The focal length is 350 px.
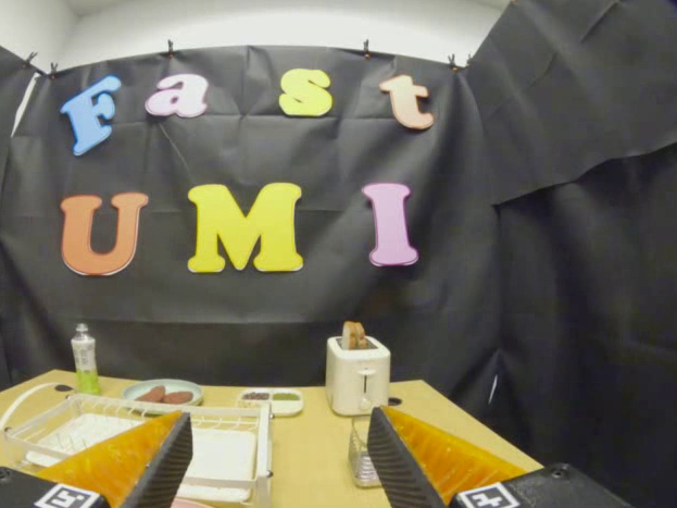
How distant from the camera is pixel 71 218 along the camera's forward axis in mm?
905

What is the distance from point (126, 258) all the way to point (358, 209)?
757mm

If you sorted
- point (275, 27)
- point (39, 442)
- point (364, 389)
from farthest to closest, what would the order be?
point (275, 27) > point (364, 389) > point (39, 442)

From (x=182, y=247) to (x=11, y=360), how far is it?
2.679 feet

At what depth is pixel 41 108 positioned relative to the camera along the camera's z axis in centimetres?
89.5

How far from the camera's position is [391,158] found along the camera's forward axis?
3.854ft

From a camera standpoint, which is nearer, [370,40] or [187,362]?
[187,362]

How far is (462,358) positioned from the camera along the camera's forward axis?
111.1 cm

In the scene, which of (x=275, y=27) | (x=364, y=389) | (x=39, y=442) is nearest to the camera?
(x=39, y=442)

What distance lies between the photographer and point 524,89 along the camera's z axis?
911 mm

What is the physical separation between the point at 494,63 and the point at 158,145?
127.7 centimetres

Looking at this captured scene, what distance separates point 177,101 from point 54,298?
89.3cm

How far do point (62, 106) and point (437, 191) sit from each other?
1485 mm

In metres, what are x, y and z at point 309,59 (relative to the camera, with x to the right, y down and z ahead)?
(-0.079, -0.888, 1.180)

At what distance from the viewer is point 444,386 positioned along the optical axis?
3.572 ft

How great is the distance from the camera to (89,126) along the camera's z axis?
953 mm

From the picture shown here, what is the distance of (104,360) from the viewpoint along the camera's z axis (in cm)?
87.4

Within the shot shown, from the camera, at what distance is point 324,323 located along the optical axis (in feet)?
3.431

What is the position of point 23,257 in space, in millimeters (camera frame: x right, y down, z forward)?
(-1050, -13, 823)

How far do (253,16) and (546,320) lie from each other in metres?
1.781

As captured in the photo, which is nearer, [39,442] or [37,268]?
[39,442]

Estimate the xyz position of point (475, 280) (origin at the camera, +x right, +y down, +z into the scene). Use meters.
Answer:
(0.480, 0.095, 1.152)

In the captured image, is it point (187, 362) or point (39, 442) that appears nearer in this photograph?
point (39, 442)
